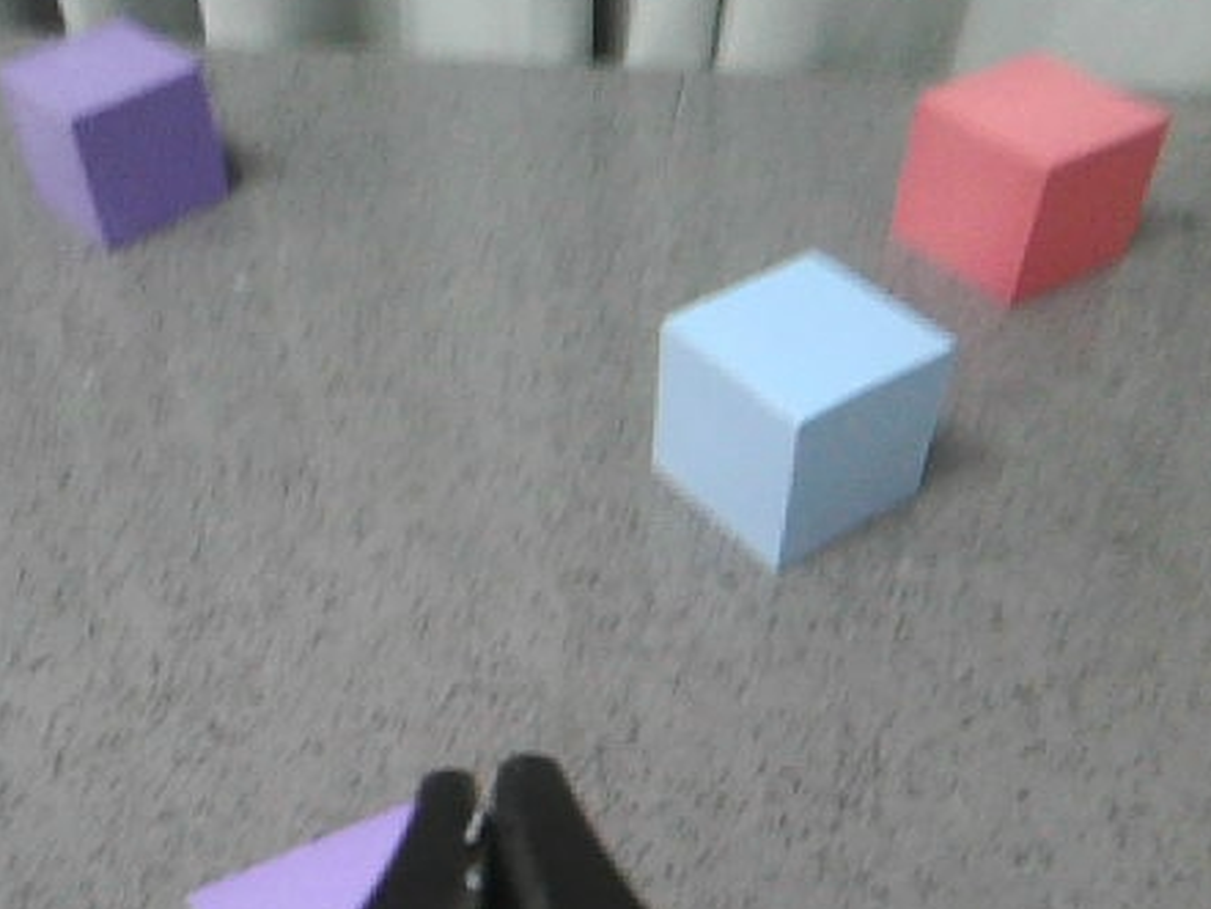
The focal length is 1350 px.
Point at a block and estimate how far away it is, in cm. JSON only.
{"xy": [1031, 157], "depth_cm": 46.1}
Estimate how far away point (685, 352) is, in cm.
40.1
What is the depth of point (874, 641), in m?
0.389
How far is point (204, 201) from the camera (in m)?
0.564
